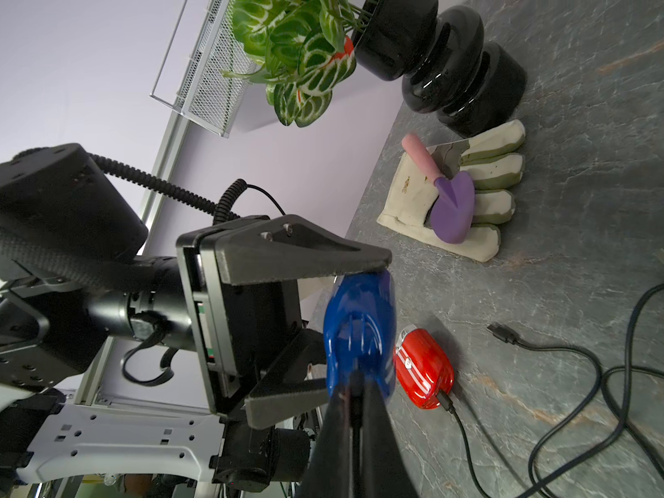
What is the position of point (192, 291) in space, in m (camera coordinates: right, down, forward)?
(-0.070, 0.020, 0.147)

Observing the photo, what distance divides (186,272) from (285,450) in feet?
1.262

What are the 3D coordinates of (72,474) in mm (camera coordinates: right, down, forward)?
(-291, 237, 344)

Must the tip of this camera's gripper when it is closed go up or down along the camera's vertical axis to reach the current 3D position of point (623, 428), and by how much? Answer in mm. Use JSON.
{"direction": "down", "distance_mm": 46}

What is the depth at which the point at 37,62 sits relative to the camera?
0.495 meters

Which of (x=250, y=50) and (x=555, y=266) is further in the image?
(x=250, y=50)

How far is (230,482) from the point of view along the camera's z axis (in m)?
0.380

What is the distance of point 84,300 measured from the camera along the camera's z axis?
183 mm

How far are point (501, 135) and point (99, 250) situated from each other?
0.344 meters

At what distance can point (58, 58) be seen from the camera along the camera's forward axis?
49.9 centimetres

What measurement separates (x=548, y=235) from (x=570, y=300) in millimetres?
54

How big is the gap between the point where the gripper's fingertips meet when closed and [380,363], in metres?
0.020

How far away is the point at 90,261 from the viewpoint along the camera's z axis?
0.510 feet

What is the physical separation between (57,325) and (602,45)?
17.68 inches

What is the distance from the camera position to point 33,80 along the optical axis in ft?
1.641

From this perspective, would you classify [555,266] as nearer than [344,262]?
No

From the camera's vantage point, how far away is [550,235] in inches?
8.55

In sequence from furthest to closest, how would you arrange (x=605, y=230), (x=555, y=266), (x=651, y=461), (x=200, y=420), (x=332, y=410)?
(x=200, y=420) → (x=555, y=266) → (x=605, y=230) → (x=651, y=461) → (x=332, y=410)

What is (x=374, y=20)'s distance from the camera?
9.76 inches

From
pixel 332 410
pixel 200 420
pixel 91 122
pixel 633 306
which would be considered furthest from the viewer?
pixel 91 122

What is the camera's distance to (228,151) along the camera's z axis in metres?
0.579

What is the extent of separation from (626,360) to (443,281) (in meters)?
0.174

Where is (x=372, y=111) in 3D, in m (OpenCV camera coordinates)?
(0.090, -0.283, 0.602)

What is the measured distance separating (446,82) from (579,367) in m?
0.259

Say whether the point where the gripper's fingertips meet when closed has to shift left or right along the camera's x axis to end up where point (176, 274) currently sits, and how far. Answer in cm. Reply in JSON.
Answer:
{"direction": "left", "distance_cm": 9.9}

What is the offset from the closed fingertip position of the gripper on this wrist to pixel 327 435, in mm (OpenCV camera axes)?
(-8, -5, -25)

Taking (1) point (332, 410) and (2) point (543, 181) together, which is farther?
(2) point (543, 181)
